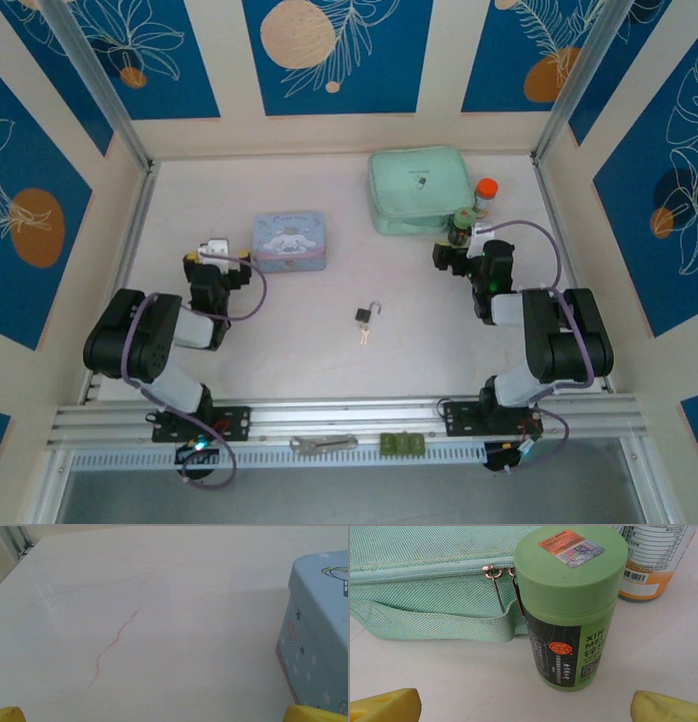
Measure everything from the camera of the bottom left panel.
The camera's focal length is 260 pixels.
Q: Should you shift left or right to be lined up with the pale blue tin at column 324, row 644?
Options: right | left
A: right
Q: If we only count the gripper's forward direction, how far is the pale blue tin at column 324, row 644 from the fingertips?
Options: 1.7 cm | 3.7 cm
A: 3.7 cm
